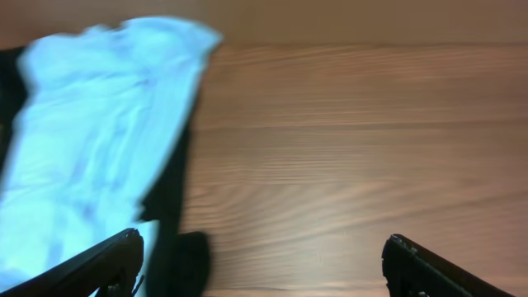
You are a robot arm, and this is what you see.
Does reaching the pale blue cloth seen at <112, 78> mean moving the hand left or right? Left.
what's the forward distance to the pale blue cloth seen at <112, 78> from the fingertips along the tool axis Approximately 0.313 m.
